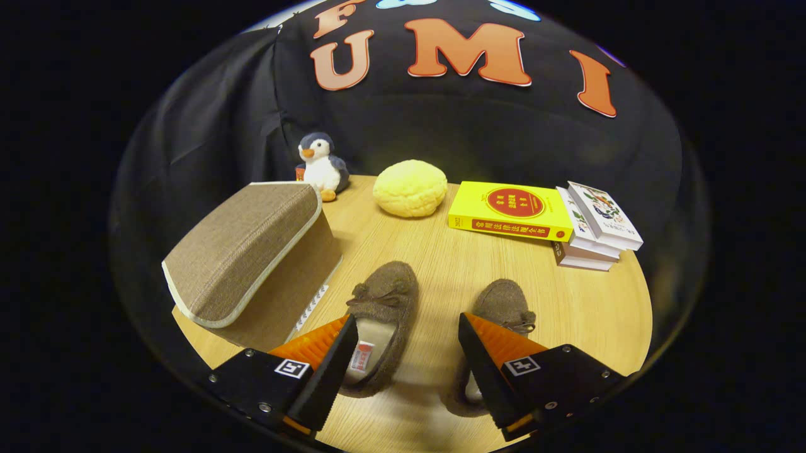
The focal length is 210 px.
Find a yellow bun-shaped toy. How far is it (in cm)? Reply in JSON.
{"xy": [410, 188], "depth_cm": 42.6}
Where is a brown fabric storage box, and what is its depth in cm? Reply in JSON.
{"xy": [252, 258], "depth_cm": 17.9}
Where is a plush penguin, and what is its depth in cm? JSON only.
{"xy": [321, 165], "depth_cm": 52.0}
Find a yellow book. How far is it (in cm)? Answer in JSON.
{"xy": [510, 211], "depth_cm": 39.3}
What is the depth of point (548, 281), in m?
0.297
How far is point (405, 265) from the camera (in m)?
0.292
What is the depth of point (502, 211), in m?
0.396
